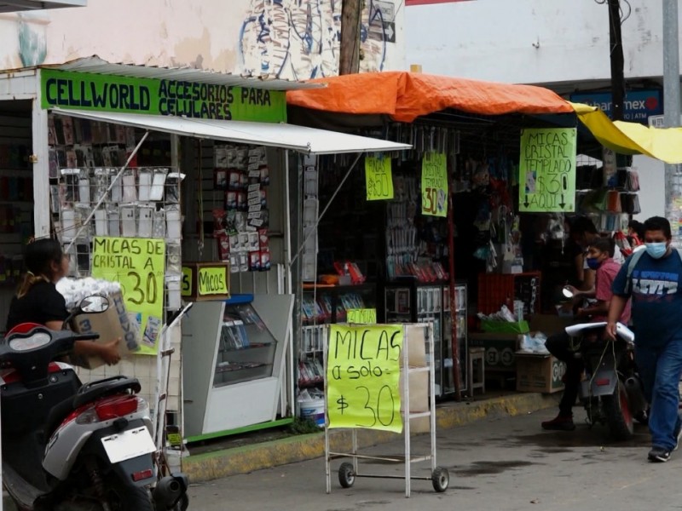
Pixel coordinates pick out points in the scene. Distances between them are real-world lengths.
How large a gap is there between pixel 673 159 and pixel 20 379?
7.97m

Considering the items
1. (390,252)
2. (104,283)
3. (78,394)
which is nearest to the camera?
(78,394)

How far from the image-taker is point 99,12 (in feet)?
36.0

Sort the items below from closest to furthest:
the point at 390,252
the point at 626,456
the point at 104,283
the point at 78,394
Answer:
the point at 78,394, the point at 104,283, the point at 626,456, the point at 390,252

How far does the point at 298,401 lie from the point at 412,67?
11.5 ft

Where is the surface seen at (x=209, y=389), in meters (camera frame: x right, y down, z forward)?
(-0.99, 1.01, 9.39)

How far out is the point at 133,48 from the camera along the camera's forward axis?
37.1ft

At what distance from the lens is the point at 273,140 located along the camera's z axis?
28.2 feet

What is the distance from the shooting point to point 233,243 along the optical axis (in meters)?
9.82

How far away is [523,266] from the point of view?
46.1ft

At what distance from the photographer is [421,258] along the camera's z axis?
41.1ft

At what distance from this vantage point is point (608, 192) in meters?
14.3

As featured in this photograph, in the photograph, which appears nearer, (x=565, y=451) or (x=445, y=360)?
(x=565, y=451)

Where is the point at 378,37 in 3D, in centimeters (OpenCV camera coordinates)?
(47, -268, 1528)

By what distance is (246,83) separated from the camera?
957cm

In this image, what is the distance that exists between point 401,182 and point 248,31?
2307mm

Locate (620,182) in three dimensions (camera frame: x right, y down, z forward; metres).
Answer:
(3.23, -0.84, 14.38)

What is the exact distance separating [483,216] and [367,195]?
312cm

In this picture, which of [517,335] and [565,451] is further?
[517,335]

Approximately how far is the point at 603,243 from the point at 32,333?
608cm

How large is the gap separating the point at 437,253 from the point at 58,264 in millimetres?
6469

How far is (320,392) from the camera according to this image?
424 inches

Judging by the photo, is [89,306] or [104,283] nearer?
[89,306]
